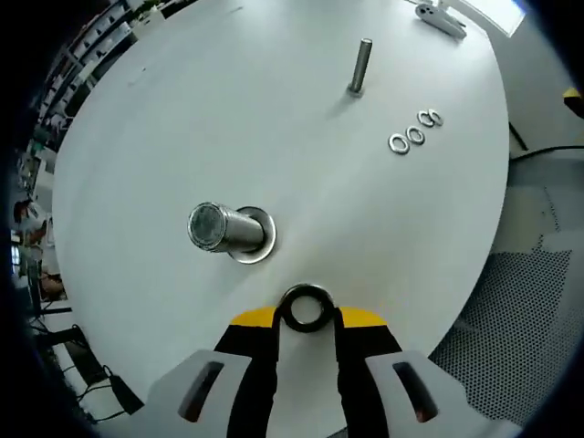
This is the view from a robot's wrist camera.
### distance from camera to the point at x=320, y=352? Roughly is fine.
12 centimetres

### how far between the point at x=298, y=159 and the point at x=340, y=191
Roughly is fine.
4 centimetres

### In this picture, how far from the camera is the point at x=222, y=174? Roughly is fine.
14 centimetres

